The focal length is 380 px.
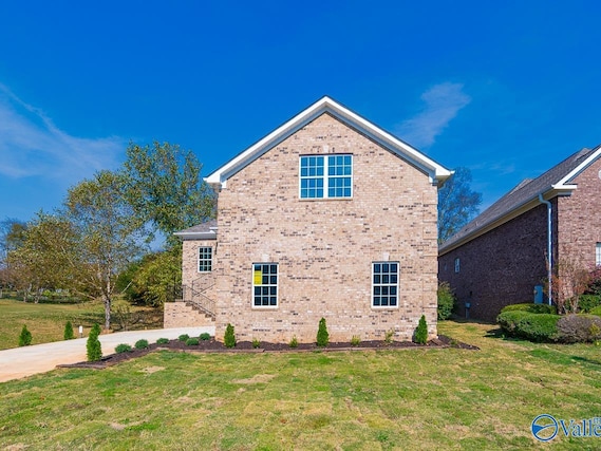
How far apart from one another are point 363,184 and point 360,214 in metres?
1.05

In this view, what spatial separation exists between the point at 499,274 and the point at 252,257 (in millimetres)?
13822

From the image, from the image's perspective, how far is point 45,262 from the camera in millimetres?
21056

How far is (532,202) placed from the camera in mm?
16723

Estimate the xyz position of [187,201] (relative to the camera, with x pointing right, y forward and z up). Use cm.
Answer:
(-1000, 3375, 216)

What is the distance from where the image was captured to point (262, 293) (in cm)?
1301

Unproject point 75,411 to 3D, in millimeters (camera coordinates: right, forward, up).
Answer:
(-3624, 6127, -2992)

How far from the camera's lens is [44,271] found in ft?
72.1

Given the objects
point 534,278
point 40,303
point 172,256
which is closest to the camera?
point 534,278

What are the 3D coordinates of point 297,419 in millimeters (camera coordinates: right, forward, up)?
(-49, 5696, -2886)

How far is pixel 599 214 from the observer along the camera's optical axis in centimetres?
1506

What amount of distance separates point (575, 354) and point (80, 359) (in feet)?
44.8

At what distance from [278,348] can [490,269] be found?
1432 centimetres

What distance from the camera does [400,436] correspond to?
5088mm

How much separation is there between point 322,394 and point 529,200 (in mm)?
14137

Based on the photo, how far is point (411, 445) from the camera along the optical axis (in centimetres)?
483

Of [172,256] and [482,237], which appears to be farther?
[172,256]

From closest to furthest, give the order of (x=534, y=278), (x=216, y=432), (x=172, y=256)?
(x=216, y=432)
(x=534, y=278)
(x=172, y=256)

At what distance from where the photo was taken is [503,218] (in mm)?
19413

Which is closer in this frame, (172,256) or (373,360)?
(373,360)

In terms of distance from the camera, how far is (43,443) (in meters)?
4.90

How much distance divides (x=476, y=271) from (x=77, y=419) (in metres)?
22.2

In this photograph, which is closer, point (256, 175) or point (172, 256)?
point (256, 175)
